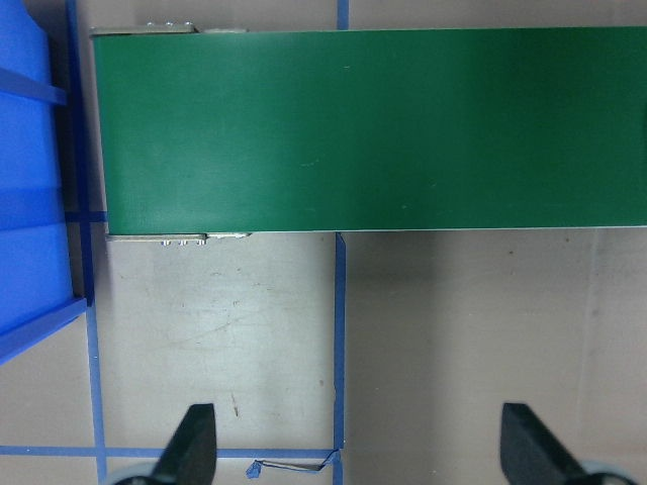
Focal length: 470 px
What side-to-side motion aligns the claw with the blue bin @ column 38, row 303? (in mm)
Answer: That's 253 mm left.
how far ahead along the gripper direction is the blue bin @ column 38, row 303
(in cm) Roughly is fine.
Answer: Estimated 23 cm.
